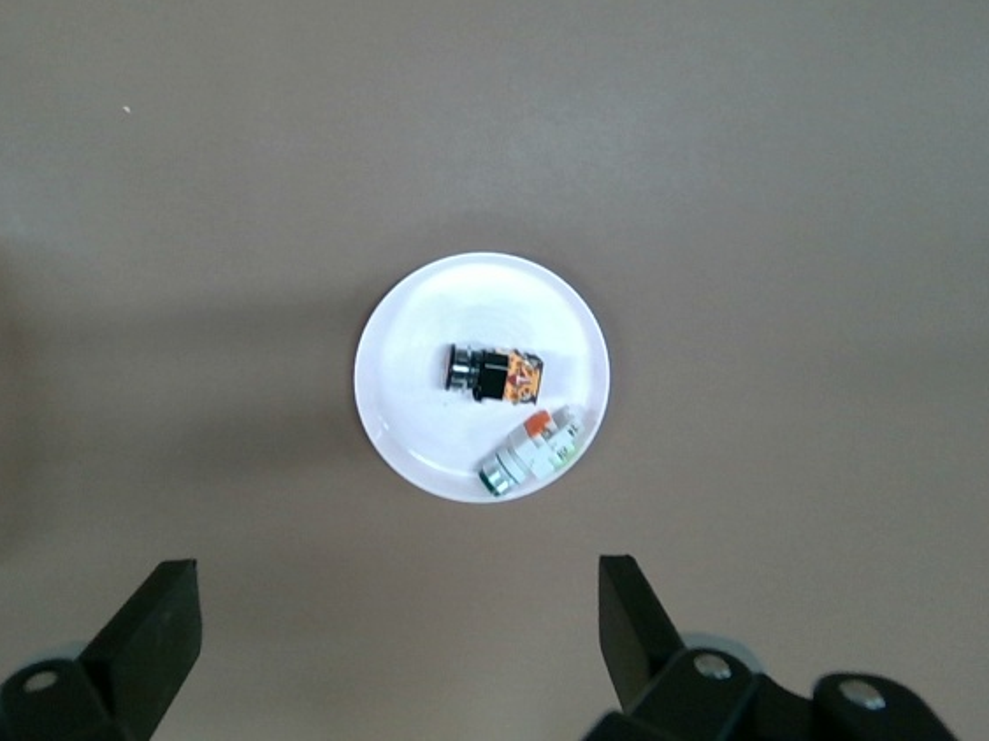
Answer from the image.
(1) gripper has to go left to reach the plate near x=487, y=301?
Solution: no
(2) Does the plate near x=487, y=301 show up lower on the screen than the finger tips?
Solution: no
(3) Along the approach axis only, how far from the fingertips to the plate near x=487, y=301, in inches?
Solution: 14in
